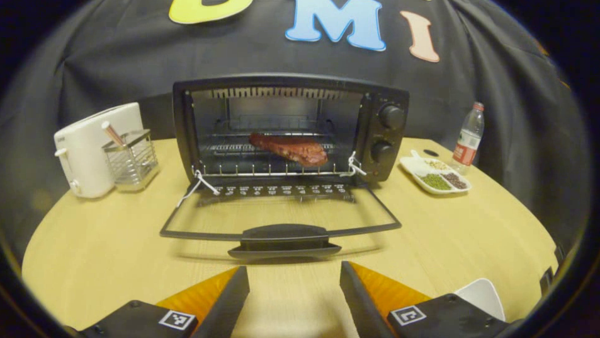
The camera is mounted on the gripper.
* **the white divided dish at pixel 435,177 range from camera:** 41.4 cm
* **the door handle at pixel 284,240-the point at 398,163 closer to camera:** the door handle at pixel 284,240
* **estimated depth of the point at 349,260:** 23.2 cm
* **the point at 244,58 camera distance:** 55.4 cm
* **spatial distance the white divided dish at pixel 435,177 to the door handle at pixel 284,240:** 41.1 cm
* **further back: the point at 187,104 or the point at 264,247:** the point at 187,104
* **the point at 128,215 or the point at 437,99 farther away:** the point at 437,99
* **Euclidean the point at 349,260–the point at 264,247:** 11.4 cm
